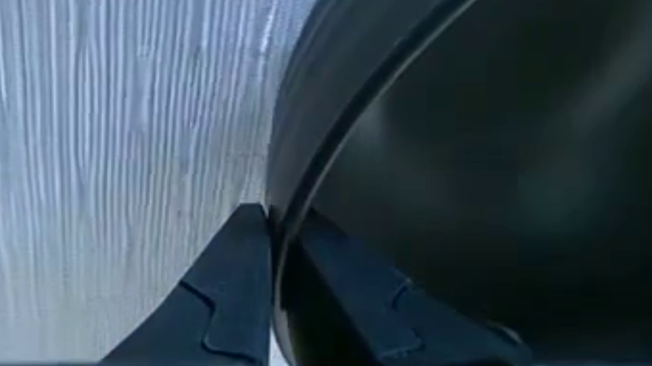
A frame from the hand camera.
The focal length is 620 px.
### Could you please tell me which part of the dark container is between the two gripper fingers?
The rim of the dark container is between the two gripper fingers.

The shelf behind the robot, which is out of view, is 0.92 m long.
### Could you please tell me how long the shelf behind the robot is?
The shelf behind the robot is 0.92 m long.

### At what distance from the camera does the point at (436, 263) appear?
14.4 cm

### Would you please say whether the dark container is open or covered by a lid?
The dark container is open.

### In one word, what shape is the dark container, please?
Round

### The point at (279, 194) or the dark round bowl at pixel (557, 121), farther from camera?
The dark round bowl at pixel (557, 121)

